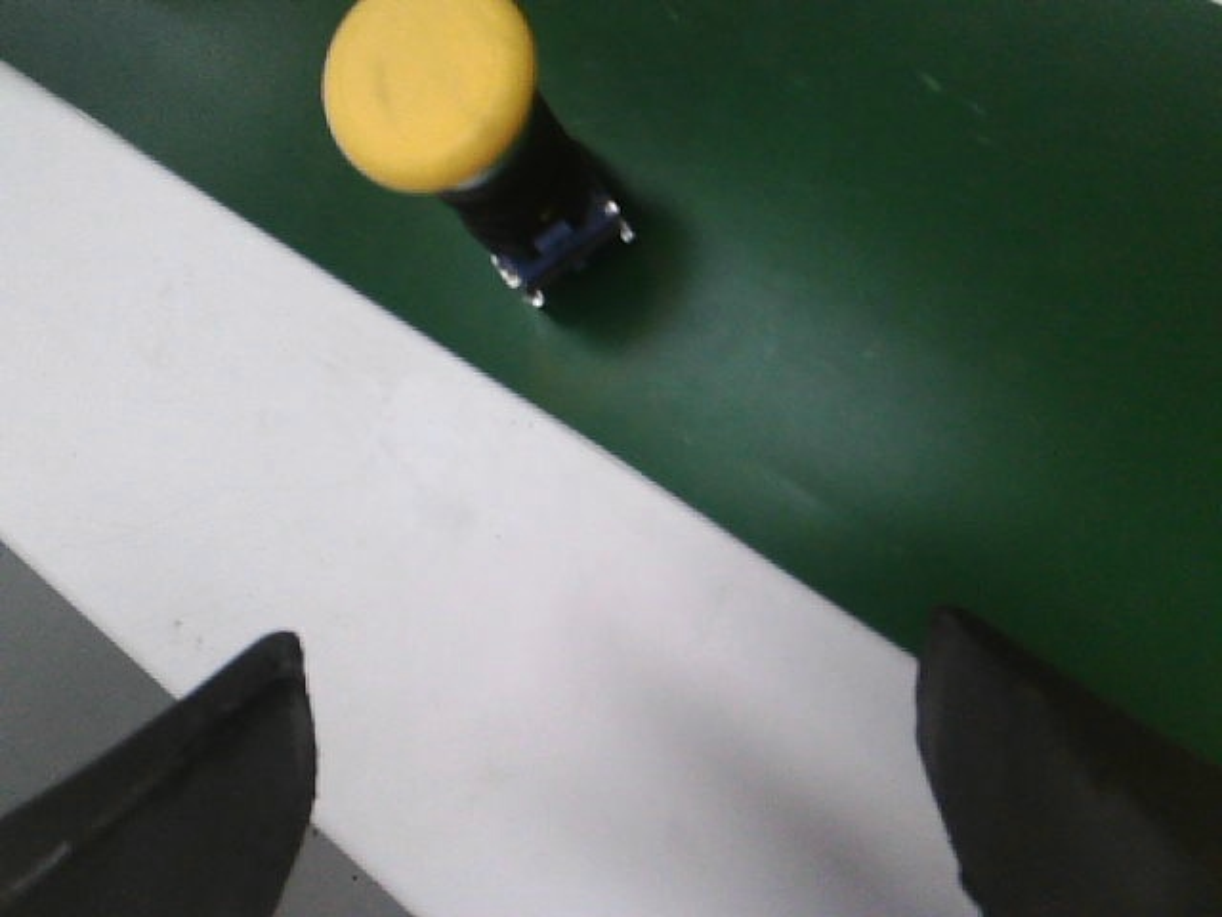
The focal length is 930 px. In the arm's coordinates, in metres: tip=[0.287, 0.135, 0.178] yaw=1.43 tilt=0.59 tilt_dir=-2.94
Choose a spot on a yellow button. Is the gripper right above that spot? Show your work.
Yellow button: at (426, 77)
Spot straight below the gripper: (734, 649)
Offset right in the image ≈ -0.033 m
Offset up in the image ≈ 0.098 m
Image right, in the arm's axes = (cos(yaw), sin(yaw)) = (cos(1.43), sin(1.43)) = (0.140, 0.990)
Image up, in the arm's axes = (-sin(yaw), cos(yaw)) = (-0.990, 0.140)
Move = offset right × image right + offset up × image up = -0.033 × (0.140, 0.990) + 0.098 × (-0.990, 0.140) = (-0.102, -0.019) m
Target = tip + move = (0.287, 0.135) + (-0.102, -0.019) = (0.185, 0.116) m
Distance to move = √((-0.102)² + (-0.019)²) = 0.104 m
Lined up (within 0.02 m)? 0.104 ≥ 0.02, so no
